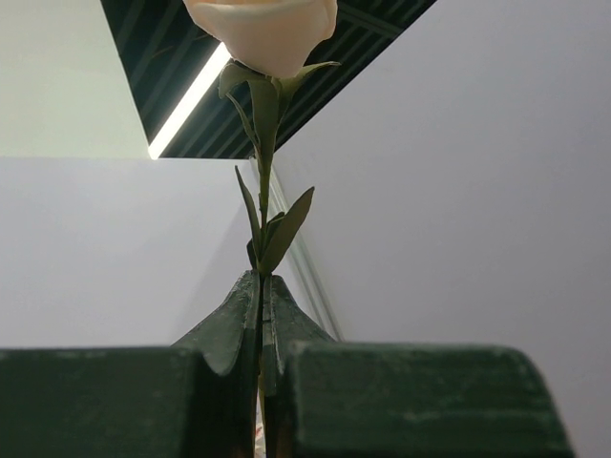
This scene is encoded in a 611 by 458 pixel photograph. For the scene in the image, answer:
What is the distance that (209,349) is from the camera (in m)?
0.077

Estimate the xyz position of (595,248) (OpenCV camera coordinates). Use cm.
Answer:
(34.6, 2.4, 52.4)

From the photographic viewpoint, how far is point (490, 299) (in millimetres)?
606

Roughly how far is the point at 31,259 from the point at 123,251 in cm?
12.6

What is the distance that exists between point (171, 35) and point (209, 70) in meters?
0.306

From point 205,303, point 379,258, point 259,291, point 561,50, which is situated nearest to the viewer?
point 259,291

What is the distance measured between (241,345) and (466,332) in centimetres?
62.0

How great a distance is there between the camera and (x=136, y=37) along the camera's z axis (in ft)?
6.438

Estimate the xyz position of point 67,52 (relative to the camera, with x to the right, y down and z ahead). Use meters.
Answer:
(-0.515, -0.382, 0.844)

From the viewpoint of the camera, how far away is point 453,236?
64.0 centimetres

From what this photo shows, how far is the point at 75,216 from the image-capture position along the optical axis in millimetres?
588

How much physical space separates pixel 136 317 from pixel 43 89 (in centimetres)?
52.2

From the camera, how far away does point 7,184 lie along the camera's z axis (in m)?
0.544

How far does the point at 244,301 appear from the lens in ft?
0.359

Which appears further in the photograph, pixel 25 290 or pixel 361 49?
pixel 361 49

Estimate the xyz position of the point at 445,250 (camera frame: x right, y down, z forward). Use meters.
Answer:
(0.211, 0.033, 0.649)

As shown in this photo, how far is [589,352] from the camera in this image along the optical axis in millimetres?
532

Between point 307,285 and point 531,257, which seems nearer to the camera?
point 531,257

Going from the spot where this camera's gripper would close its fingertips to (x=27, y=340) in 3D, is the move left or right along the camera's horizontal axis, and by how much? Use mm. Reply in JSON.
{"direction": "left", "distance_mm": 329}

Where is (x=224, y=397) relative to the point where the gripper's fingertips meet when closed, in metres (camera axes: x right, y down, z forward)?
(0.008, 0.000, -0.103)

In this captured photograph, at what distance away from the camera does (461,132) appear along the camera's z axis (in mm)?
628

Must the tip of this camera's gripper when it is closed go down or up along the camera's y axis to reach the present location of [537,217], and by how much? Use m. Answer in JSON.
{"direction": "up", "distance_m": 0.034}

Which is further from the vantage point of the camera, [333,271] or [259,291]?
[333,271]

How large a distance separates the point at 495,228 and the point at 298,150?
0.411 m

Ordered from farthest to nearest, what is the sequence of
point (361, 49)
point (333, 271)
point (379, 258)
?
point (361, 49)
point (333, 271)
point (379, 258)

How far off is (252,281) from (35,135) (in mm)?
781

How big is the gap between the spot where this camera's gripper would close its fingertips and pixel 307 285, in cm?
67.2
